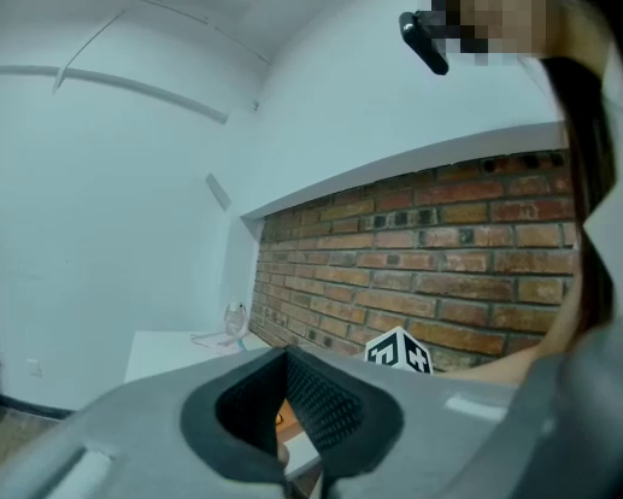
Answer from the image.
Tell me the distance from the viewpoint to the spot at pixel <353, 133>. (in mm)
497 mm.
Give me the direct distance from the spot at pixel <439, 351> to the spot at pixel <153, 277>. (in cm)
122.4 cm.
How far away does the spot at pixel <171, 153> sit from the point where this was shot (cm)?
83.5 cm.
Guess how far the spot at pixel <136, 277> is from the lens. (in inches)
27.1 in.
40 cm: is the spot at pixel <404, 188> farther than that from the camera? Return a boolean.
True
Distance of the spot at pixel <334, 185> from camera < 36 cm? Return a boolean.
False
